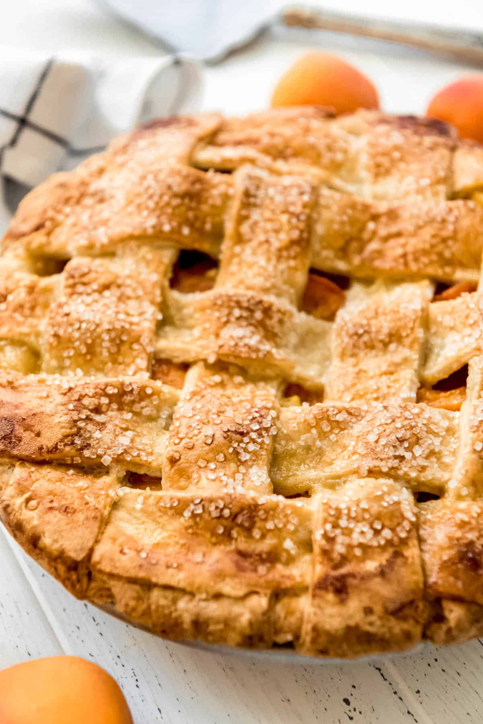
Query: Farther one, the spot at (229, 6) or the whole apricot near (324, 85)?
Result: It's the spot at (229, 6).
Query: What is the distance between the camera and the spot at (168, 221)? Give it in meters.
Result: Estimated at 0.431 meters.
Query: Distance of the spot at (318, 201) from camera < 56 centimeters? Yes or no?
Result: yes
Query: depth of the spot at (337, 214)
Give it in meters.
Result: Close to 0.437 meters.
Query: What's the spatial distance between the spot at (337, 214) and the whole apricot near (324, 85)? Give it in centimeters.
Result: They're about 11.2 centimeters apart.
